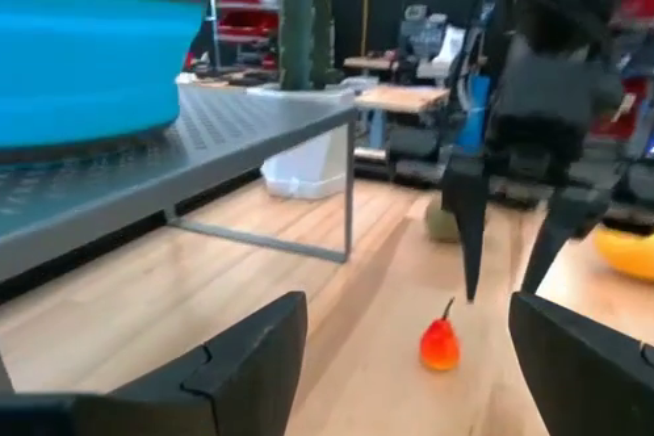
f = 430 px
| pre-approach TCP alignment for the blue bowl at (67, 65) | Left 0.128m; up 0.064m. |
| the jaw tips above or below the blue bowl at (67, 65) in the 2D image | Below. |
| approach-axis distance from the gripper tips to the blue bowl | 0.079m. |
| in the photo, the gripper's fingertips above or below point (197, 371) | Above. |
